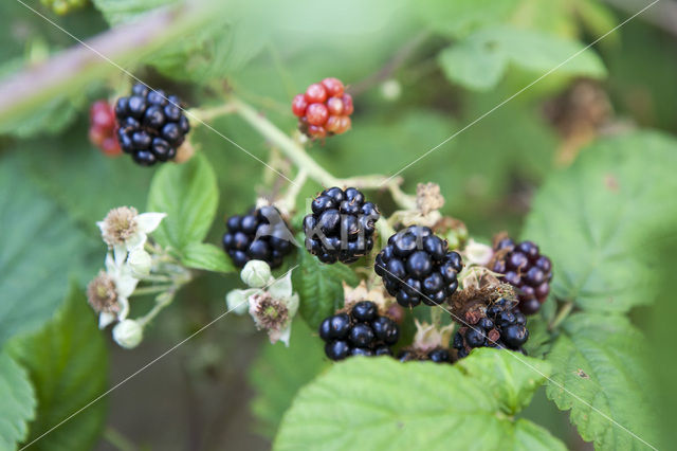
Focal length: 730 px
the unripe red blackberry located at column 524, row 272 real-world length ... 0.02 m
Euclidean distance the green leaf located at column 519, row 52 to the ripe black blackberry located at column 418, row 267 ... 0.10 m
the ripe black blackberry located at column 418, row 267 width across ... 0.02 m
